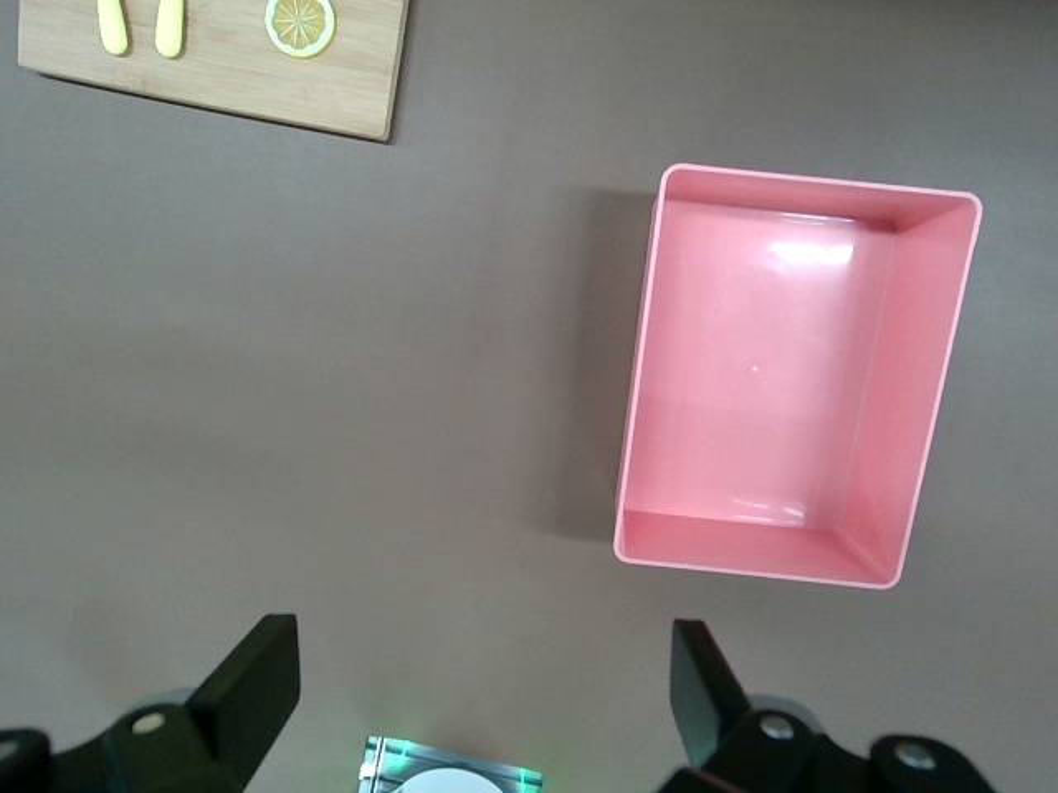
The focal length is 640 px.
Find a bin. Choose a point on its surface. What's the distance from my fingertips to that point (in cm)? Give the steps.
Where the fingertips would meet: pixel (490, 632), depth ≈ 16.4 cm
Bin: pixel (794, 372), depth ≈ 59.9 cm
Ahead = object depth − fingertip depth = 59.9 − 16.4 = 43.5 cm
Right of the fingertips ≈ 25.6 cm
Down from the fingertips ≈ -8.5 cm
Distance = √(ahead² + right² + down²) = √(43.5² + 25.6² + (-8.5)²) = 51.2 cm
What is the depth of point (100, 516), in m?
0.660
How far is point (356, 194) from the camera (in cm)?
58.8
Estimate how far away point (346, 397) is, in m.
0.624
